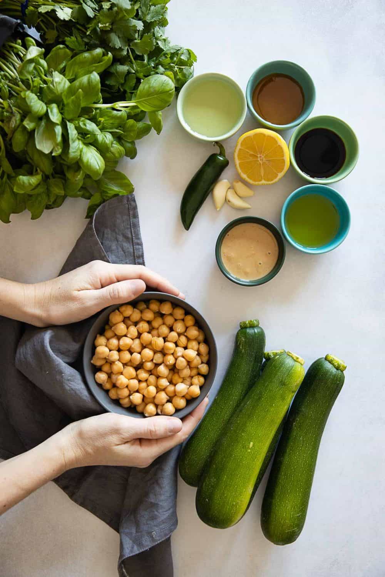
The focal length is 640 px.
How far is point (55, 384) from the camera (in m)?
0.647
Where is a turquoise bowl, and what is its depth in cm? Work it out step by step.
Pixel: (337, 205)
Edge pixels: (302, 186), (336, 247)
Apparent size = sqrt((336 - 302)^2 + (247 - 186)^2) = 70 px
True size ≈ 7.6 cm
Depth = focal length * true size / apparent size = 640 * 7.6 / 70 = 69.5 cm
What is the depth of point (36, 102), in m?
0.574
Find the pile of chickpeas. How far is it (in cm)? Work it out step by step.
Pixel: (151, 357)
Edge pixels: (108, 318), (195, 397)
Apparent size = sqrt((195 - 108)^2 + (397 - 318)^2) = 118 px
True size ≈ 12.2 cm
Depth = focal length * true size / apparent size = 640 * 12.2 / 118 = 66.2 cm
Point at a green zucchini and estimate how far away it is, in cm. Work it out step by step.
Pixel: (299, 452)
Edge pixels: (273, 542), (328, 355)
Apparent size = sqrt((328 - 273)^2 + (542 - 355)^2) = 195 px
True size ≈ 20.7 cm
Depth = focal length * true size / apparent size = 640 * 20.7 / 195 = 67.9 cm
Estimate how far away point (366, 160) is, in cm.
73.2
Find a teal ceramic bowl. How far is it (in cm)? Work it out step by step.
Pixel: (288, 72)
Edge pixels: (252, 74), (313, 107)
Apparent size = sqrt((313 - 252)^2 + (107 - 74)^2) = 69 px
True size ≈ 7.6 cm
Depth = focal length * true size / apparent size = 640 * 7.6 / 69 = 70.5 cm
